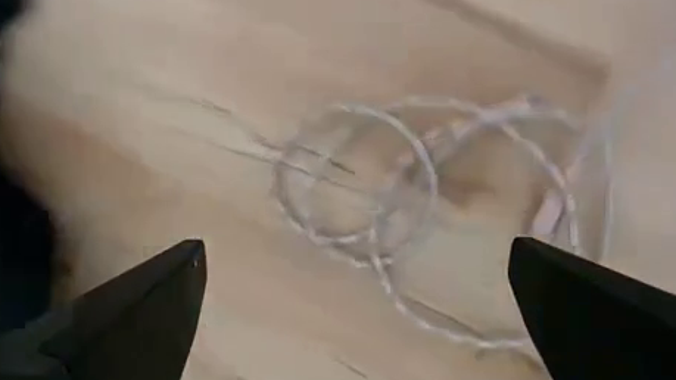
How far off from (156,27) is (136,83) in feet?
0.100

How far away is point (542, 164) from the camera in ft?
0.694

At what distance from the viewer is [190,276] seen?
0.313ft

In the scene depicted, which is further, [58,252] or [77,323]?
[58,252]

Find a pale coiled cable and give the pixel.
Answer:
[426,201]

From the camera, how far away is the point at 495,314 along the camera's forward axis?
0.761ft

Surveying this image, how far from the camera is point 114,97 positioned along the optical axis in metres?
0.240

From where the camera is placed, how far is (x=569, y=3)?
0.637 feet

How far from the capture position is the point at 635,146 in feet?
0.666

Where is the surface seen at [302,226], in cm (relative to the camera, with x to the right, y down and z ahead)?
(-1.8, 1.8, 23.9)

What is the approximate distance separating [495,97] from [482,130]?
0.049ft

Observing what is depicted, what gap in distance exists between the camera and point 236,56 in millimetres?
224

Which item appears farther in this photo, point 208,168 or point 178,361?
point 208,168

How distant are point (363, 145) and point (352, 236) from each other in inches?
1.78

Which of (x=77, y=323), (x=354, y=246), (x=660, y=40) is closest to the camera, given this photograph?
(x=77, y=323)

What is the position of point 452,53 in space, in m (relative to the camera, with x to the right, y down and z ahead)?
(0.049, -0.059, 0.207)

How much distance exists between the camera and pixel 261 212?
0.791 ft

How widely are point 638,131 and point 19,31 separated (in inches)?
11.85
